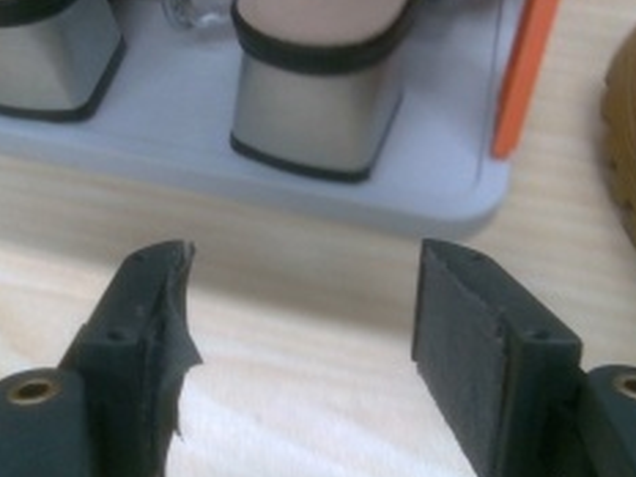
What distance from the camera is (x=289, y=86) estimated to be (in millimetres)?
176

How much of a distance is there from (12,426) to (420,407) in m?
0.13

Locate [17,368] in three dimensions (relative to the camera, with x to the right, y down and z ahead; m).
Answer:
(-0.091, 0.040, 0.171)

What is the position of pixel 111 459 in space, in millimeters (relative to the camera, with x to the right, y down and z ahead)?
(-25, 27, 71)

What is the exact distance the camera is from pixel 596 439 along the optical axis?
69 millimetres

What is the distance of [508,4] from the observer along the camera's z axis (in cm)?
26.1

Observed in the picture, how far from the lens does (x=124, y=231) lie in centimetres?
20.1

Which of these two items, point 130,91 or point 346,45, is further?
point 130,91

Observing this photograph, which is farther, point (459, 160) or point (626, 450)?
point (459, 160)

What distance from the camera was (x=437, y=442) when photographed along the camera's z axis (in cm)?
16.5

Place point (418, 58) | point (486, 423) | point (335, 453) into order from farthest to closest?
point (418, 58) > point (335, 453) > point (486, 423)

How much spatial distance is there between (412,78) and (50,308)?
156 mm

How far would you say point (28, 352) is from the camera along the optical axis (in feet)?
0.57

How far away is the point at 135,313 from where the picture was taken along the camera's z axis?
7.8 centimetres

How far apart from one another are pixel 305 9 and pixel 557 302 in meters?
0.12

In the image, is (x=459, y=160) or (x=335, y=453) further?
(x=459, y=160)

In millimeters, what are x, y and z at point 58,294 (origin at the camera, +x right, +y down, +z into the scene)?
(-85, 18, 186)

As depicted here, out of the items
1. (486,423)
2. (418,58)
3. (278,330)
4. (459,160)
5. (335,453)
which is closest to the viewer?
(486,423)

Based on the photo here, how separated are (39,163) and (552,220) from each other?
0.609ft

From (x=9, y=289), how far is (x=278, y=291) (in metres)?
0.09

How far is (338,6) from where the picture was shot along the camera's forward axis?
17.2 centimetres

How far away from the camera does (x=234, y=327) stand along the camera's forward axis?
0.598 ft

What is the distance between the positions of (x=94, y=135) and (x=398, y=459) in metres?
0.15
